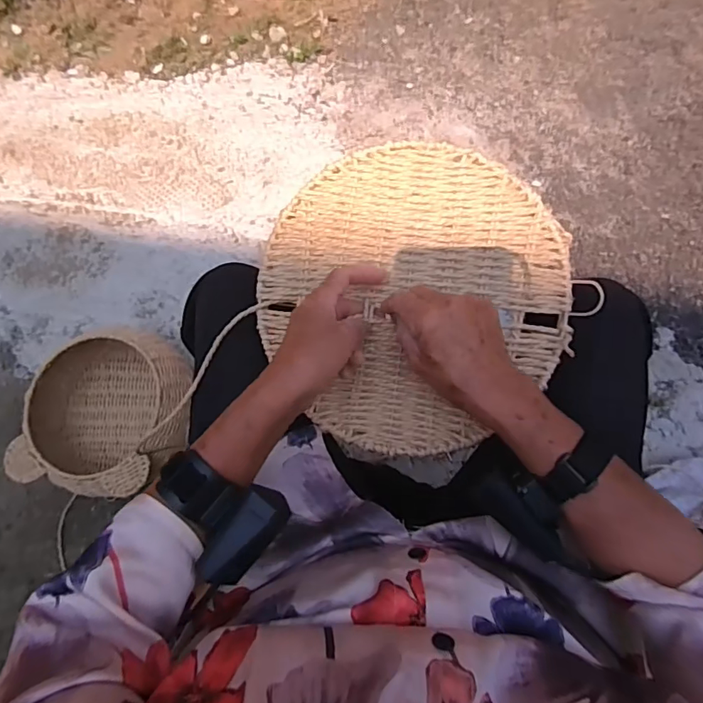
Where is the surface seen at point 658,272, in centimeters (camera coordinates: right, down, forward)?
(66.1, -17.1, 104.7)

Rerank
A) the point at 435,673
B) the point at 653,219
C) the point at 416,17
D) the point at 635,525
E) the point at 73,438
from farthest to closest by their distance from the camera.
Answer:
the point at 416,17 → the point at 653,219 → the point at 73,438 → the point at 635,525 → the point at 435,673

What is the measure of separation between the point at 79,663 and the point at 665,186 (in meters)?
1.366

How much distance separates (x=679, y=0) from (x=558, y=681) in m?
1.834

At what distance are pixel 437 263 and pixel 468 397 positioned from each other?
0.139m

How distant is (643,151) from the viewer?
1194mm

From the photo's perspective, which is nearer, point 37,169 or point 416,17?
point 37,169

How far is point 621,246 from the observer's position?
1.083m

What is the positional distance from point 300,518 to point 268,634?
0.497 feet

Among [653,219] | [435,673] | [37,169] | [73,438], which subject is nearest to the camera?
[435,673]

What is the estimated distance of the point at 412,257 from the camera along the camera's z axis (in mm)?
446

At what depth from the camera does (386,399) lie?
45.3 centimetres

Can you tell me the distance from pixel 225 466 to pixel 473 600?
188 mm

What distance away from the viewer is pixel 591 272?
1.048 m

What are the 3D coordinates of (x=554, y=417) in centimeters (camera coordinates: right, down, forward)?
(15.1, 4.9, 36.2)

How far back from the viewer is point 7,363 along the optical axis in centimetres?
105.2

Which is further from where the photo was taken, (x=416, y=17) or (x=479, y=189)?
(x=416, y=17)

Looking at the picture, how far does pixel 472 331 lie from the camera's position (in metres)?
0.373

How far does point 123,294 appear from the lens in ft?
3.568

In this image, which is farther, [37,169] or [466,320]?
[37,169]

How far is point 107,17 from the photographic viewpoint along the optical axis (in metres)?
1.507

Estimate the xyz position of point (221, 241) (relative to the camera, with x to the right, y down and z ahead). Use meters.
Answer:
(-0.299, -0.252, 1.117)

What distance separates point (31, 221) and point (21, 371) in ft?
1.314
